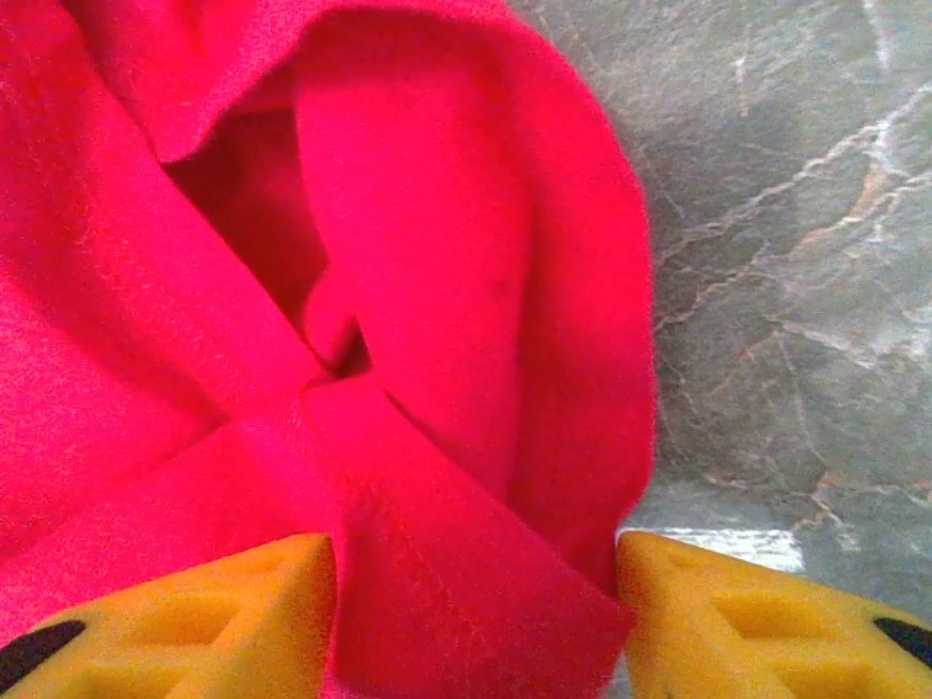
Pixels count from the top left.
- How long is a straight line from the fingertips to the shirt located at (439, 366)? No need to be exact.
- Distance is 3 cm.
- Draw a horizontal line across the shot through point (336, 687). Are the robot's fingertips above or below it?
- In the shot, the robot's fingertips are above point (336, 687).
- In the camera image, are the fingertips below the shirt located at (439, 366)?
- Yes.
